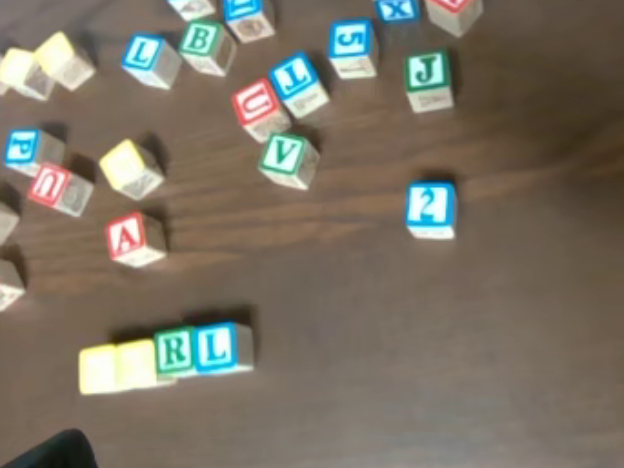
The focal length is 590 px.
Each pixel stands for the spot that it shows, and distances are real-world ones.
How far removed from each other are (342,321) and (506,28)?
0.25 metres

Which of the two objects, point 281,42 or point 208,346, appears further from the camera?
point 281,42

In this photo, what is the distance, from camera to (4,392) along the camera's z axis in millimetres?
489

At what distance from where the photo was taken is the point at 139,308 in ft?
1.53

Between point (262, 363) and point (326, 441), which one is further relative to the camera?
point (262, 363)

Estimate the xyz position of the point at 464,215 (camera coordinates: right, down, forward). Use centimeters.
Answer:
(10.6, -1.2, 40.0)

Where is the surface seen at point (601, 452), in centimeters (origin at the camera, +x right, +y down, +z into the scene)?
(17.4, 13.2, 33.4)

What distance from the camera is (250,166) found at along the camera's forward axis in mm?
467

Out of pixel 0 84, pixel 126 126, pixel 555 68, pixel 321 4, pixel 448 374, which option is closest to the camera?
pixel 448 374

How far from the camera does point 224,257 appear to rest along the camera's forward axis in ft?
1.49

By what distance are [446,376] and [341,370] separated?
7.2cm

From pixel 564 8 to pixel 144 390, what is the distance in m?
0.42

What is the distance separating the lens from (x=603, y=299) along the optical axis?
356 mm

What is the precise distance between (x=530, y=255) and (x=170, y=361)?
0.25 m

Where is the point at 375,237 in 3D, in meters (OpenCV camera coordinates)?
(0.046, 0.003, 0.418)

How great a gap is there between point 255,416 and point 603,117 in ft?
1.04

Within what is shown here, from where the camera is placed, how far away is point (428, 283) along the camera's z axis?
1.302ft

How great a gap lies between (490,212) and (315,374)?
0.537 ft

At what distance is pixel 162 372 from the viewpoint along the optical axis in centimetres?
41.3

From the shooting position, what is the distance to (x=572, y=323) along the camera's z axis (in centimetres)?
35.9

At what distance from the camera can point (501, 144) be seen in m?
0.40

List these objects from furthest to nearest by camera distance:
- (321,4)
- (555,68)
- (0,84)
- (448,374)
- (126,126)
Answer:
(0,84) → (126,126) → (321,4) → (555,68) → (448,374)

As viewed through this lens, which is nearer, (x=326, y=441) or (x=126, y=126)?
(x=326, y=441)
